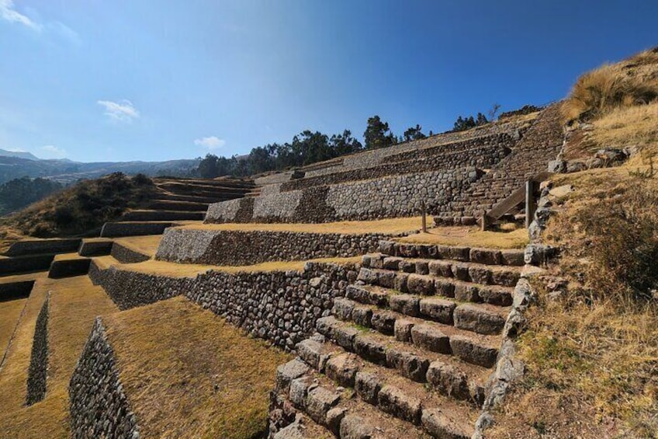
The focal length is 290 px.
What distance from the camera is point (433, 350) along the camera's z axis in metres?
3.44

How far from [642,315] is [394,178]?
10.6 m

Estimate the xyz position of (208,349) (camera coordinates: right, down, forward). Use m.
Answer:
(-3.15, 3.38, 7.58)

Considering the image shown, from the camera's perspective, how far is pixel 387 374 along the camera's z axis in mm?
3422

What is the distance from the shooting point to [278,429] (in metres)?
3.94

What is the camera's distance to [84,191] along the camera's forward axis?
137 ft

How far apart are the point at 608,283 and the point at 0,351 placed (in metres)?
20.5

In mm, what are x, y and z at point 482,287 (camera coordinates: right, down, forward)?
(2029, 904, 3844)

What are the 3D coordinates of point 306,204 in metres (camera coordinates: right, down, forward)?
(-1.19, -0.79, 15.66)

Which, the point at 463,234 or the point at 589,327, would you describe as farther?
the point at 463,234

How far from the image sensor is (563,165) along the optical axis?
6.09 m

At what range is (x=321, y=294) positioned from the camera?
23.0 feet

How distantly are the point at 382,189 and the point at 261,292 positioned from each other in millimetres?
7222

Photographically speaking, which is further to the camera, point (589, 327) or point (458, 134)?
point (458, 134)

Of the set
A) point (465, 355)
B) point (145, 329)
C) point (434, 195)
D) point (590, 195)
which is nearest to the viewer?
point (465, 355)

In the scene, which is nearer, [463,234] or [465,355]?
[465,355]

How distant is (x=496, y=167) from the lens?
1072 cm

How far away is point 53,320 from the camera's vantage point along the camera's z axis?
41.9ft

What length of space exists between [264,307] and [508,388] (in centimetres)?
668

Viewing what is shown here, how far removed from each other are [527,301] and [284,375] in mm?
3186

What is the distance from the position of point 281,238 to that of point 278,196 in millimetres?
6131

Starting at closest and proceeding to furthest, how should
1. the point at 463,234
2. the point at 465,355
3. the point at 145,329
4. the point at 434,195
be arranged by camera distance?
the point at 465,355
the point at 463,234
the point at 145,329
the point at 434,195

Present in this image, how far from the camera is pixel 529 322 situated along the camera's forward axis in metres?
2.84
